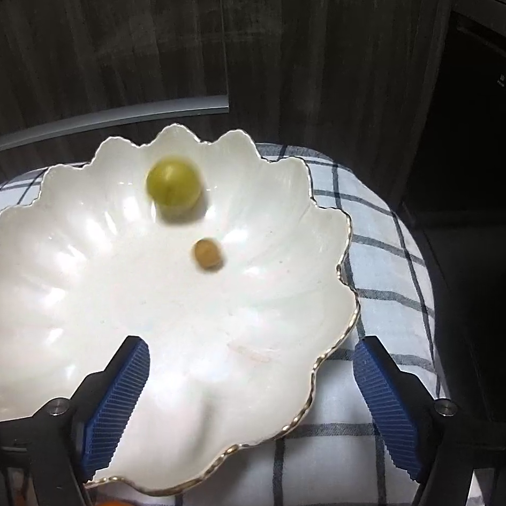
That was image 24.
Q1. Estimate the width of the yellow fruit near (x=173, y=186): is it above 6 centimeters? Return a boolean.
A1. false

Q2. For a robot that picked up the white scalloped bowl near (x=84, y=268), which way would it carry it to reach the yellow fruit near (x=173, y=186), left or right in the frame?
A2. right

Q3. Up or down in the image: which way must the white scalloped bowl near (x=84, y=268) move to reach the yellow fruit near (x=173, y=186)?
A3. up

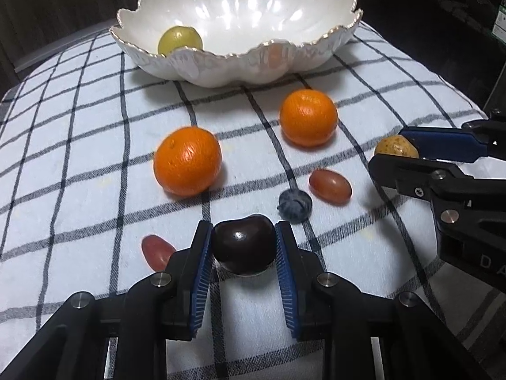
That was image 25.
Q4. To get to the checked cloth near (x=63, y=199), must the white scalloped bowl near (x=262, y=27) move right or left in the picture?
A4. left

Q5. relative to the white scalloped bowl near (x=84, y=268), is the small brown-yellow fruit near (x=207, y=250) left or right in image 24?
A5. right

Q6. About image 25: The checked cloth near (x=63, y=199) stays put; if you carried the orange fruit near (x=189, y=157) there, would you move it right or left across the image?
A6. left

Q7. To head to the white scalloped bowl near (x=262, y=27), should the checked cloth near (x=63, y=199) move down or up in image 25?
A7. up

